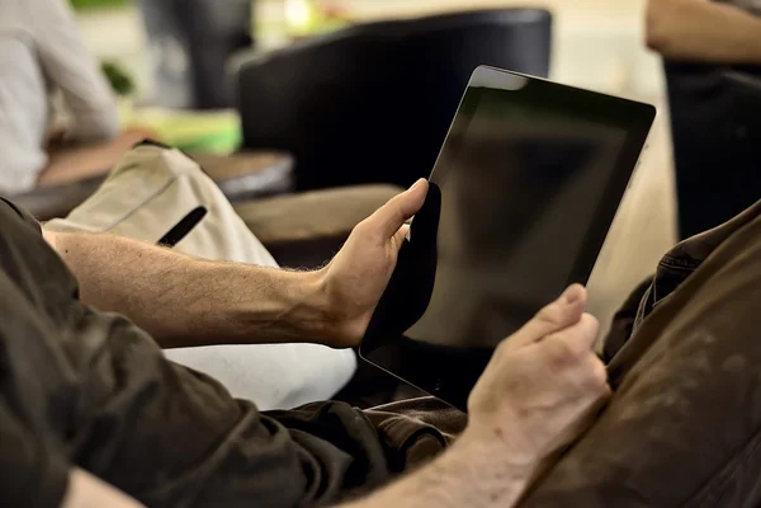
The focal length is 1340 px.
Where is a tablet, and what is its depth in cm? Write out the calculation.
Pixel: (502, 225)
Edges: (401, 377), (589, 93)
Apparent size = √((589 − 401)² + (377 − 93)²) = 341 px
Real size ≈ 25.5 cm
Depth = focal length × real size / apparent size = 1340 × 25.5 / 341 = 100.2 cm
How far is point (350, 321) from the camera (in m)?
1.078
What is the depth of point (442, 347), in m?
1.004
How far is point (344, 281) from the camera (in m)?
1.069
